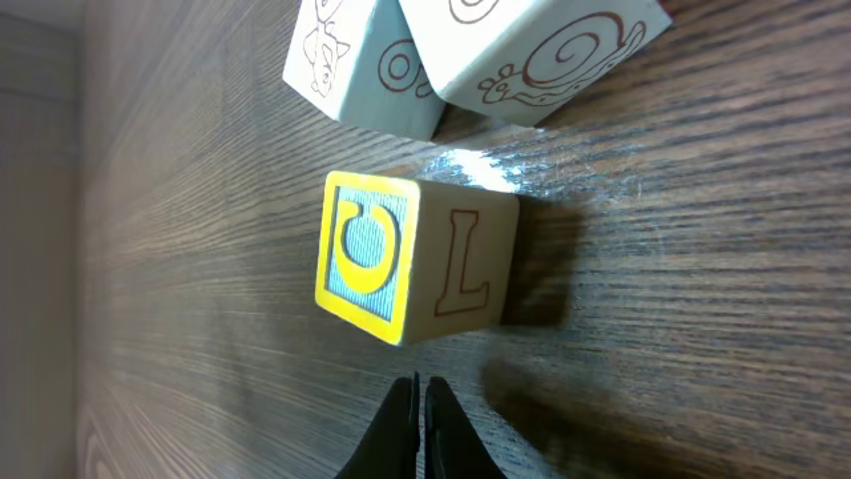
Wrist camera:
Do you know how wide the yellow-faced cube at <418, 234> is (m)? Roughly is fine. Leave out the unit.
0.03

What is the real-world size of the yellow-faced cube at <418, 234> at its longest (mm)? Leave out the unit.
40

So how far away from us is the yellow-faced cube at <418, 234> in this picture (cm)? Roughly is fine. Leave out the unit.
7

